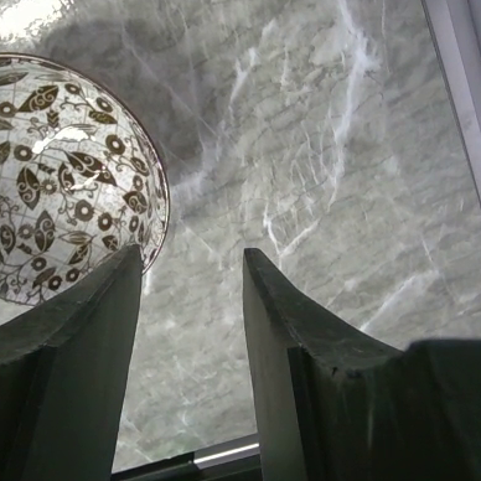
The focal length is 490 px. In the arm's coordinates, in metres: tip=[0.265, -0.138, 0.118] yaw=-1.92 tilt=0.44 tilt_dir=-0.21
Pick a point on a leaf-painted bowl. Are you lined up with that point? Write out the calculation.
Leaf-painted bowl: at (27, 175)
Where the gripper would land: (212, 141)
Error right in the image ≈ -0.094 m
Error up in the image ≈ -0.015 m
Image right, in the arm's axes = (cos(yaw), sin(yaw)) = (cos(-1.92), sin(-1.92)) = (-0.342, -0.940)
Image up, in the arm's axes = (-sin(yaw), cos(yaw)) = (0.940, -0.342)
Move = error right · image right + error up · image up = -0.094 · (-0.342, -0.940) + (-0.015) · (0.940, -0.342) = (0.018, 0.093) m
New position = tip + move = (0.265, -0.138) + (0.018, 0.093) = (0.283, -0.045) m
Length of the move = √(0.018² + 0.093²) = 0.095 m
Lined up (within 0.02 m)? 0.095 ≥ 0.02, so no
